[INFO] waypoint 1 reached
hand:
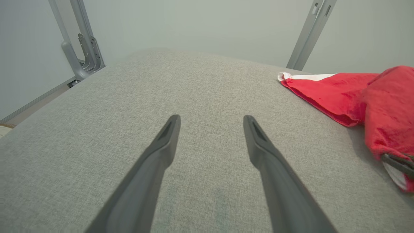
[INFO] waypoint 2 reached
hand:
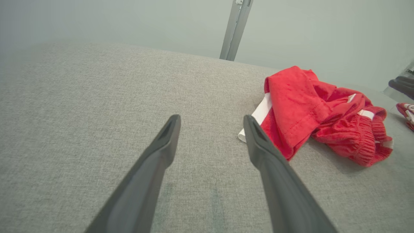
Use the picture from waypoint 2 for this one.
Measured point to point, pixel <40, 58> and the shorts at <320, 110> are 450 mm apart.
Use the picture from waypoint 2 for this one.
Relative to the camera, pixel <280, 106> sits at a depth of 199 mm.
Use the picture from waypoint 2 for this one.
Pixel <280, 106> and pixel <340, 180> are 114 mm apart.
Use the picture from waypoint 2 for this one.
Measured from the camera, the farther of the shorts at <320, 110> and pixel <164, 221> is the shorts at <320, 110>.
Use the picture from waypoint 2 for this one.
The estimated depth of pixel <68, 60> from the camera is 268 mm.
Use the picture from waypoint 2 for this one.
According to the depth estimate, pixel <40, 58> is 267 mm from the camera.
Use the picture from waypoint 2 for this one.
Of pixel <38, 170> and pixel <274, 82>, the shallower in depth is pixel <38, 170>.
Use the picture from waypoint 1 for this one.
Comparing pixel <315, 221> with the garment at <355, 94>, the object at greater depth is the garment at <355, 94>.
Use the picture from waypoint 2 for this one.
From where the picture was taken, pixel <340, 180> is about 185 mm away.
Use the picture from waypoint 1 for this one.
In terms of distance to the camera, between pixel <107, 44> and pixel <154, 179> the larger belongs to pixel <107, 44>.
